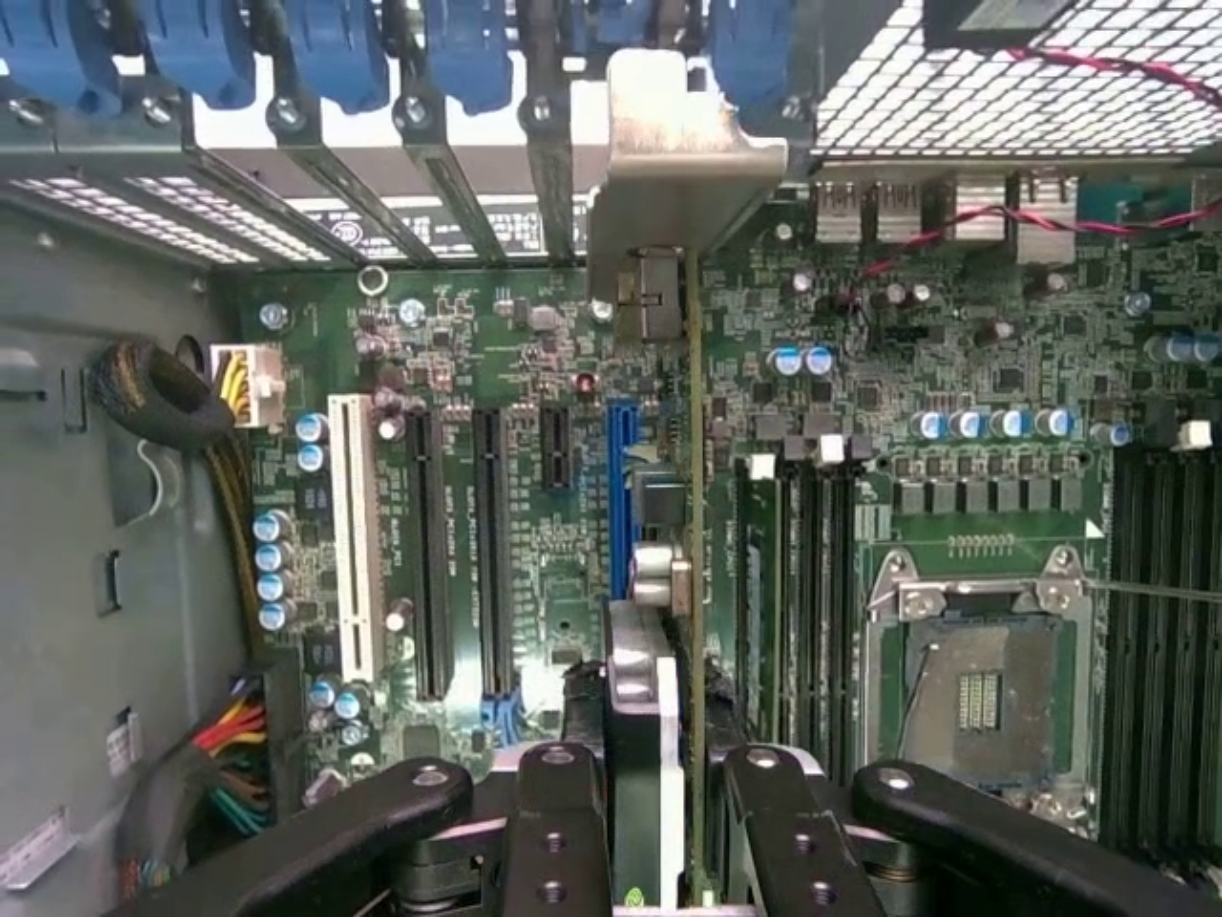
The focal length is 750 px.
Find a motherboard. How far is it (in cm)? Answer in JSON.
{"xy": [919, 421], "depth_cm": 23.1}
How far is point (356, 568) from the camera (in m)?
0.22
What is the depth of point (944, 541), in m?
0.24
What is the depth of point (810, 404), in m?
0.24
